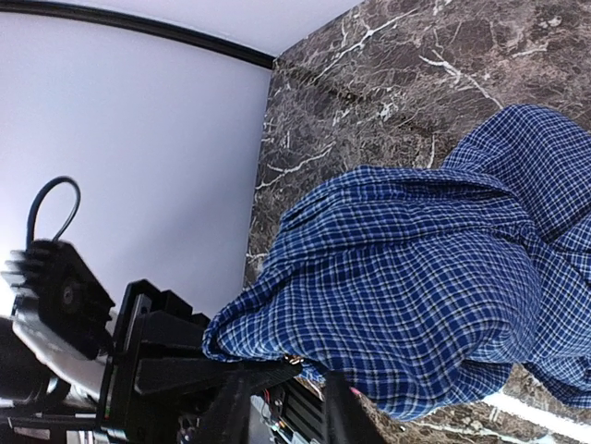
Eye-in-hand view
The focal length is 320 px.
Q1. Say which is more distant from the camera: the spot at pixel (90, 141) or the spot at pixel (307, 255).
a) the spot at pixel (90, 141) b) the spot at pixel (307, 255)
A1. a

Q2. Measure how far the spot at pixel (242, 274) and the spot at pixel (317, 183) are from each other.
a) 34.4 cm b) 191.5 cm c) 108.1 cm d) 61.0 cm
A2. a

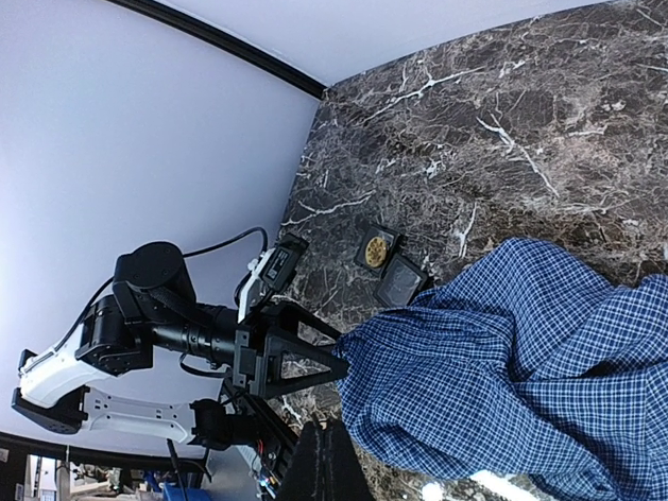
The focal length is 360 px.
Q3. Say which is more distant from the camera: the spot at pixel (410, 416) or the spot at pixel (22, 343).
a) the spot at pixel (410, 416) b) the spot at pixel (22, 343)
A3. b

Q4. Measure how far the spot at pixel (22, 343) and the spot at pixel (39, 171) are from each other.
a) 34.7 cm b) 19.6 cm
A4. a

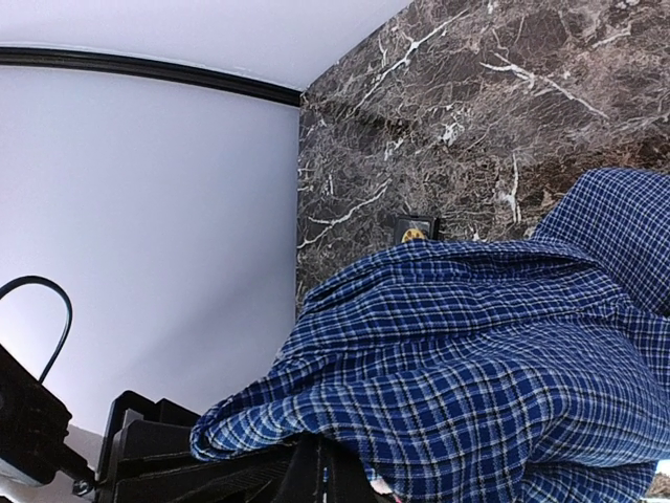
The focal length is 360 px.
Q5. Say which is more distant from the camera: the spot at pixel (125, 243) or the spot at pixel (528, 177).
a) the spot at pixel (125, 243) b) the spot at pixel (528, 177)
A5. a

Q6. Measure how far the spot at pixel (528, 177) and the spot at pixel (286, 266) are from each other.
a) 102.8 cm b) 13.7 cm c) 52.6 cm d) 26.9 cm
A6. c

